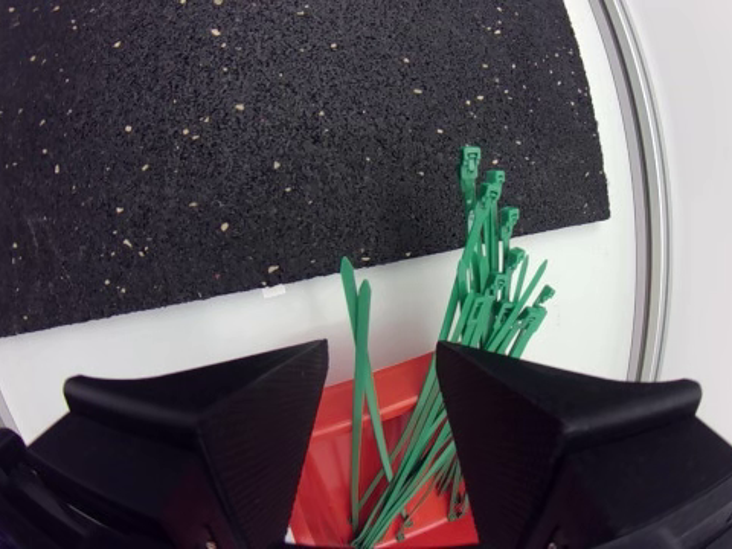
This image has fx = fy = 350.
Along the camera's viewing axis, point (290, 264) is 0.203 m out.
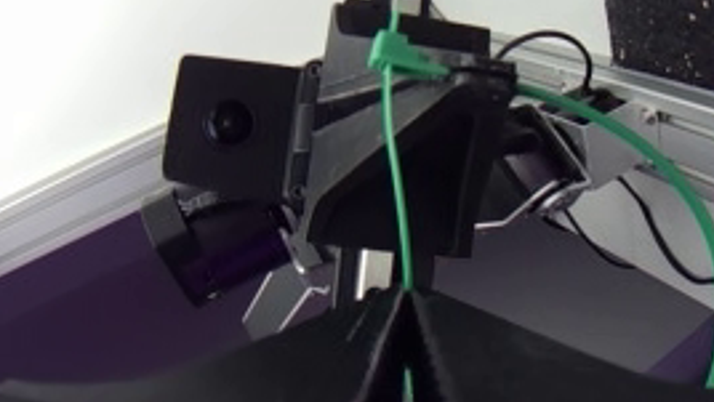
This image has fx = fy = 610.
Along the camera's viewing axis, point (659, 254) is 0.547 m out.
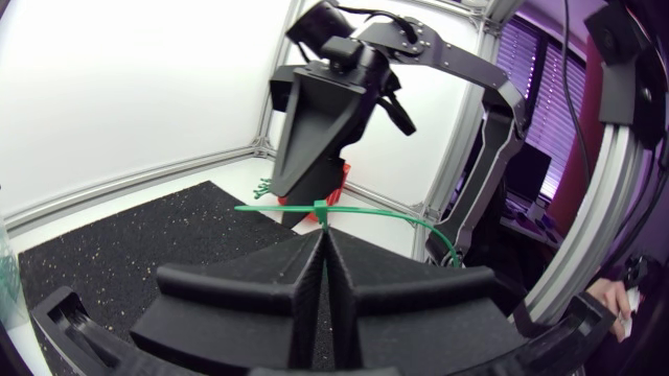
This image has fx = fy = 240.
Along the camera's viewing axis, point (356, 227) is 0.662 m out.
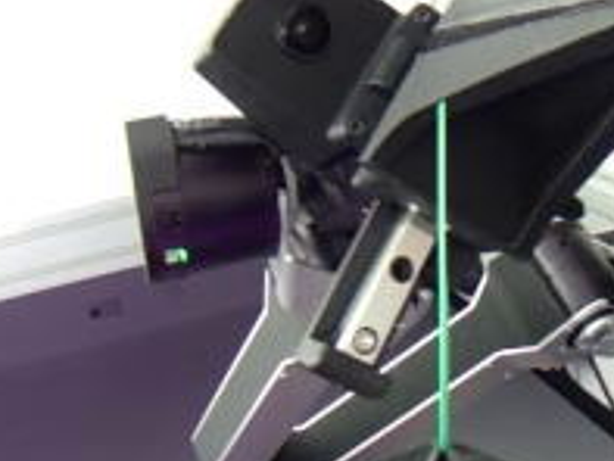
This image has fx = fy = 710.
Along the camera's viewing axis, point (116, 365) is 2.421 m out.
